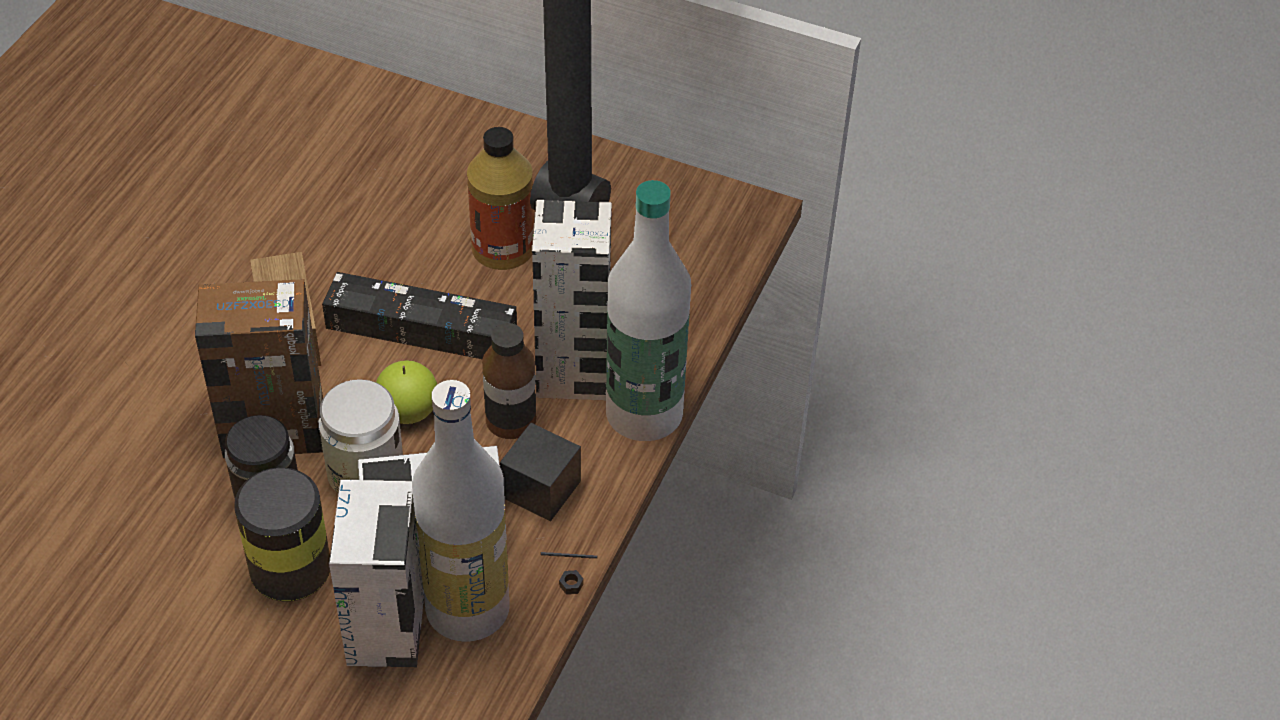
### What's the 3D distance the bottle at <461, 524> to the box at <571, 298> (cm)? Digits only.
29

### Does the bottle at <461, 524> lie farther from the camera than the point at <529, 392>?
No.

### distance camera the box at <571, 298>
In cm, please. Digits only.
180

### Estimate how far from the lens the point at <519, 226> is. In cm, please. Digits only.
198

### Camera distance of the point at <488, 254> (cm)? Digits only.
201

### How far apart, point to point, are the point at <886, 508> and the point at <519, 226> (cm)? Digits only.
89

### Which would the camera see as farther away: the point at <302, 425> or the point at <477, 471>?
point at <302, 425>

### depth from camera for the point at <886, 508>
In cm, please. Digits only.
266

